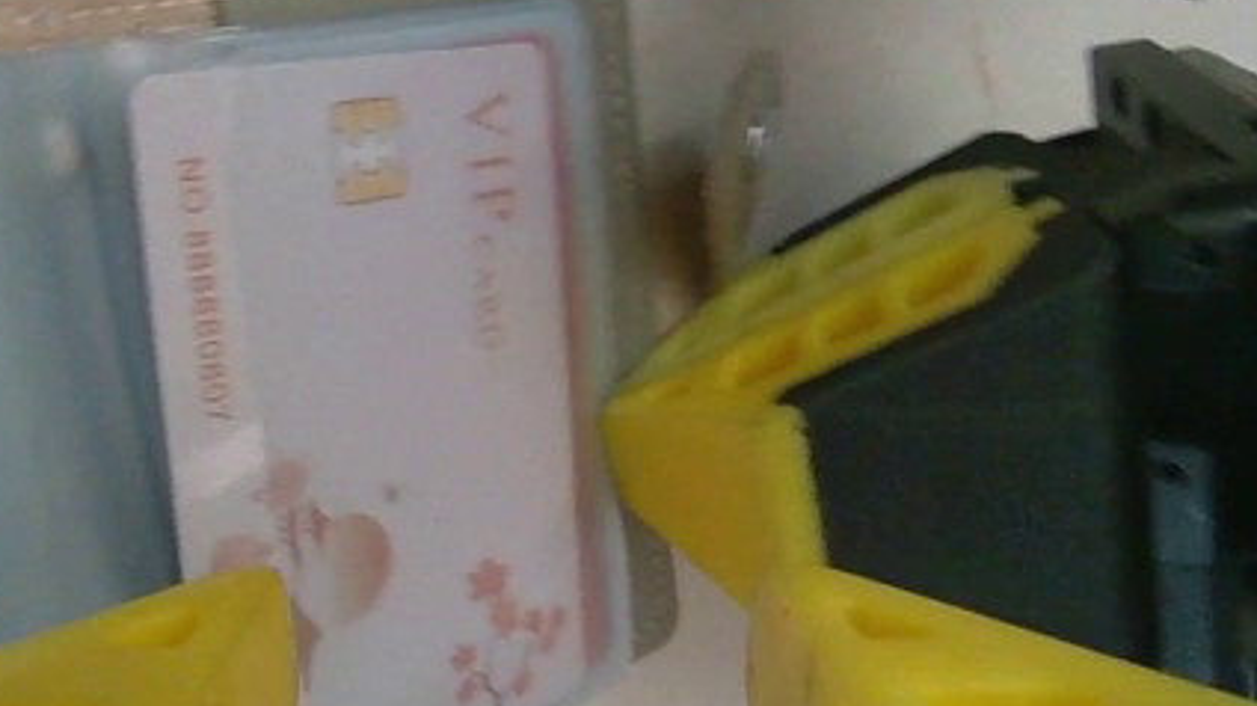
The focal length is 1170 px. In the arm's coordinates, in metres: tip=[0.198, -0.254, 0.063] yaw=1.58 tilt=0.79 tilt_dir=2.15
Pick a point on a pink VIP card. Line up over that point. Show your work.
Pink VIP card: pixel (383, 372)
Going straight down, the gripper lands at: (272, 501)
Error right in the picture: about 0.014 m
Error up in the picture: about 0.012 m
Picture right, in the arm's axes = (cos(yaw), sin(yaw)) = (cos(1.58), sin(1.58)) = (-0.009, 1.000)
Picture up, in the arm's axes = (-sin(yaw), cos(yaw)) = (-1.000, -0.009)
Move = error right * picture right + error up * picture up = 0.014 * (-0.009, 1.000) + 0.012 * (-1.000, -0.009) = (-0.012, 0.014) m
New position = tip + move = (0.198, -0.254) + (-0.012, 0.014) = (0.186, -0.240) m
Distance to move = sqrt((-0.012)^2 + 0.014^2) = 0.018 m
Already lined up (within 0.02 m)? 0.018 < 0.02, so yes
